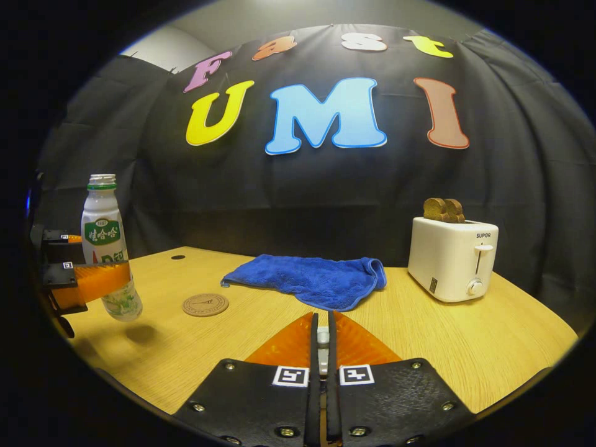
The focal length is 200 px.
1. Estimate depth: the crumpled blue cloth near x=316, y=280. Reply in plain English.
The photo places the crumpled blue cloth near x=316, y=280 at a depth of 411 millimetres.
2. the depth at the round brown coaster near x=205, y=305? Reply in plain English.
The camera's distance to the round brown coaster near x=205, y=305 comes out to 317 millimetres.
3. Identify whichever of the spot at x=234, y=134 and the spot at x=194, y=334 lies farther from the camera. Reply in plain English.
For the spot at x=234, y=134 versus the spot at x=194, y=334, the deeper object is the spot at x=234, y=134.
4. Need depth of the spot at x=233, y=297 from the camera. Reply in plain English.
The camera sees the spot at x=233, y=297 at a depth of 364 millimetres.
5. Roughly how far is the crumpled blue cloth near x=316, y=280 from the round brown coaster near x=205, y=305 in the actual scene? Reply in plain English.
The vector from the crumpled blue cloth near x=316, y=280 to the round brown coaster near x=205, y=305 has a length of 240 millimetres.
6. Tell which is farther away: the spot at x=179, y=200 or the spot at x=469, y=280. Reply in plain English.
Between the spot at x=179, y=200 and the spot at x=469, y=280, the more distant from the lens is the spot at x=179, y=200.
7. Depth estimate for the spot at x=303, y=215, please. Reply in plain English.
The distance between the lens and the spot at x=303, y=215 is 585 millimetres.
